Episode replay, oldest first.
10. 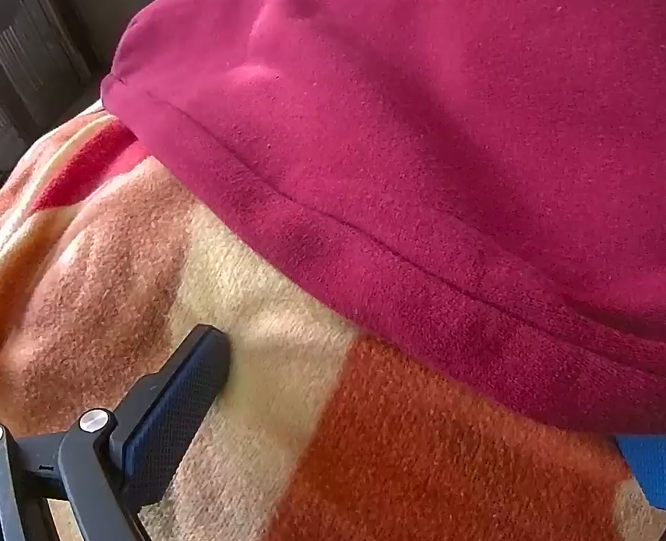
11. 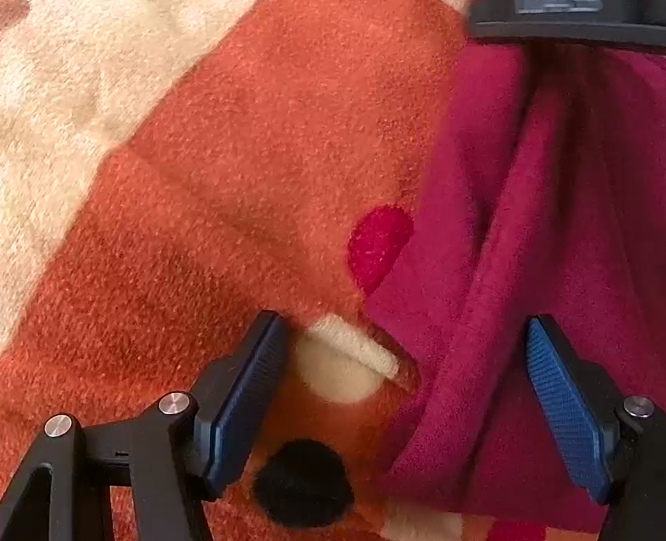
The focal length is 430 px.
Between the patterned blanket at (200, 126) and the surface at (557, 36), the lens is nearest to the surface at (557, 36).
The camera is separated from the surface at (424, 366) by 123 mm.
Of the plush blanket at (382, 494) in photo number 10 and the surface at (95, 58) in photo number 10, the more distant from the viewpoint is the surface at (95, 58) in photo number 10.
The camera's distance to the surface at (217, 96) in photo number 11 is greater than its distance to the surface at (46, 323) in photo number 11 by 34 mm.
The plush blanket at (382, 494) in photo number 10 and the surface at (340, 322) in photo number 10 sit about 44 mm from each other.
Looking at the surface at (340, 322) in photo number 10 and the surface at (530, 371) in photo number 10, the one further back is the surface at (340, 322) in photo number 10.
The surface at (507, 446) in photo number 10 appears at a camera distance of 87 mm.
